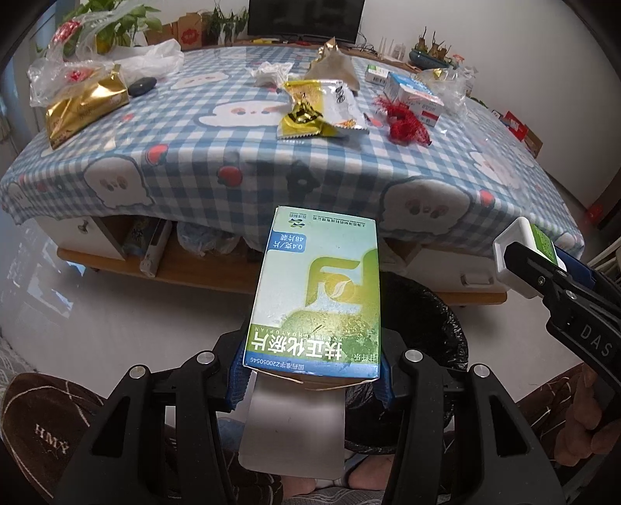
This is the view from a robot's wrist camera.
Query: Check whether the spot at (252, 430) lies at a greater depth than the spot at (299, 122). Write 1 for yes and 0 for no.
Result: 0
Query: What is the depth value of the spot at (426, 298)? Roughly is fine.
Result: approx. 36 cm
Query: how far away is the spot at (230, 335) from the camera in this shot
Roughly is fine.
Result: approx. 9 cm
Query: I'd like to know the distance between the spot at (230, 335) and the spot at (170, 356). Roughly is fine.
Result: approx. 55 cm
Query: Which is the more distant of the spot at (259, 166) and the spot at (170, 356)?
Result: the spot at (170, 356)
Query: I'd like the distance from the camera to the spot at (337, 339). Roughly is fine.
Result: approx. 8 cm
